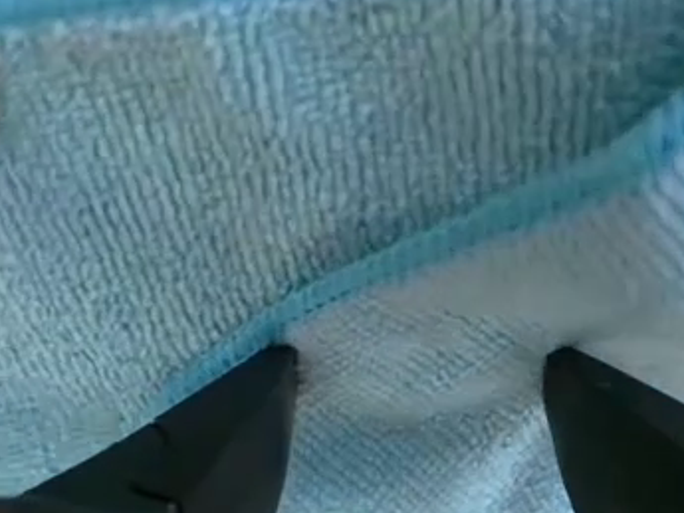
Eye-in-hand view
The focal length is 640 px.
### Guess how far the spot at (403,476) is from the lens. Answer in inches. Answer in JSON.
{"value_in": 4.7}

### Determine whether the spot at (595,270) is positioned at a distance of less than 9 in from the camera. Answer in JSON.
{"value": true}

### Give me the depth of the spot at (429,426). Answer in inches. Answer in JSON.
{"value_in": 4.4}

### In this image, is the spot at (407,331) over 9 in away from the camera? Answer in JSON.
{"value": false}

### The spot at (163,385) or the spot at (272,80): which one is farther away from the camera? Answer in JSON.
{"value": "spot at (163,385)"}

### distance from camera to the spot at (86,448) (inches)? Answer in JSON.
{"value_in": 4.7}

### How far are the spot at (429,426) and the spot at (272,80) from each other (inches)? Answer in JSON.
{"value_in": 2.6}

